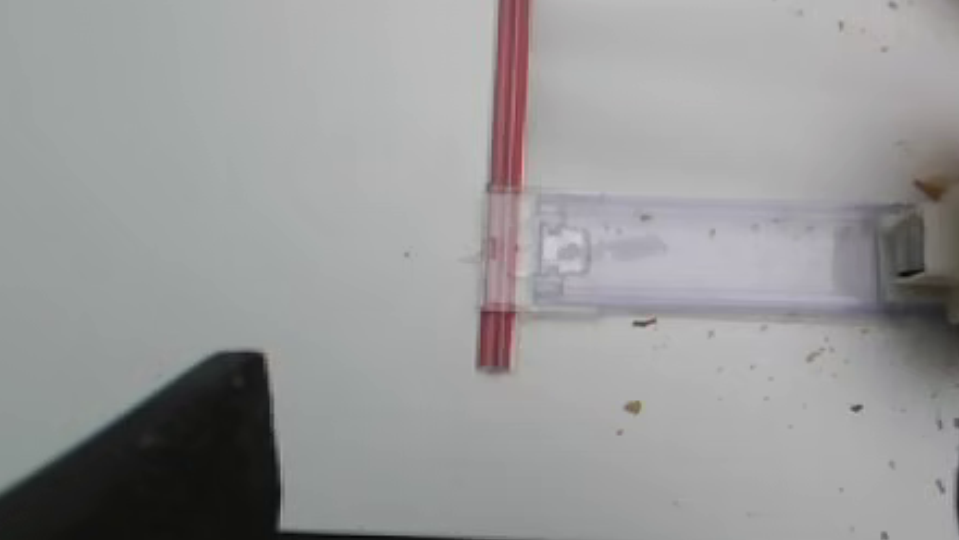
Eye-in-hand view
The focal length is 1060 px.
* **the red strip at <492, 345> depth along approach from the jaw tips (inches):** 7.0
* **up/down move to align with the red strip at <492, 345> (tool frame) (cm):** down 9.4
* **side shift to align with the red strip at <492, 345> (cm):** left 3.6
